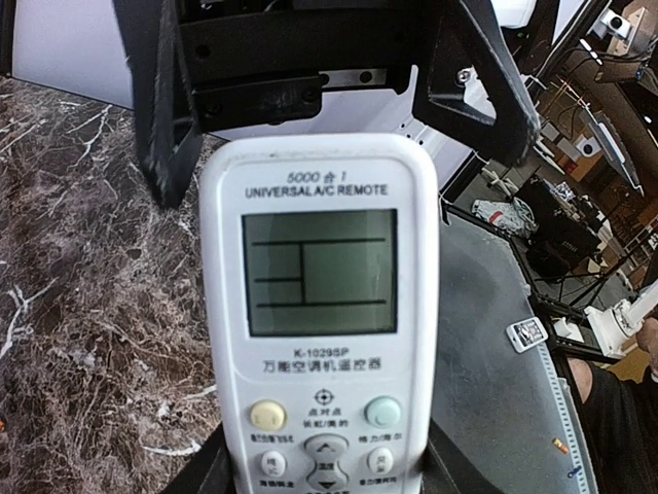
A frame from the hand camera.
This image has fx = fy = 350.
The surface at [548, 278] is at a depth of 300.5 centimetres.
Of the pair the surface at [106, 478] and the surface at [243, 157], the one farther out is the surface at [106, 478].
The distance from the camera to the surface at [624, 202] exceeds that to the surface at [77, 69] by 293.7 centimetres.
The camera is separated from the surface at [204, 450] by 7.1 centimetres.
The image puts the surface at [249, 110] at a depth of 13.3 centimetres.
